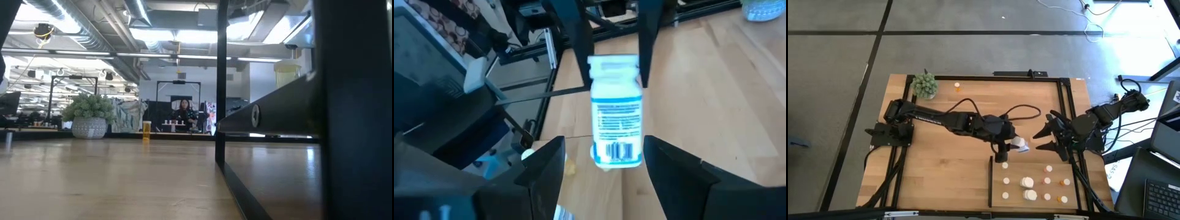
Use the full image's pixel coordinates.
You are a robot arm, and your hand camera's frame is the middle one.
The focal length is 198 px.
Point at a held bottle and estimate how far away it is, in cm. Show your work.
Pixel: (616, 113)
Opposite edges: (614, 55), (617, 167)
Size in pixels = √((617 − 614)² + (167 − 55)²) = 112 px
Real size ≈ 8.1 cm
Depth = focal length × real size ÷ size in pixels = 198 × 8.1 ÷ 112 = 14.3 cm
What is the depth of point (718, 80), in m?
0.453
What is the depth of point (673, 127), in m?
0.413
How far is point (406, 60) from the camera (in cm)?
99.0
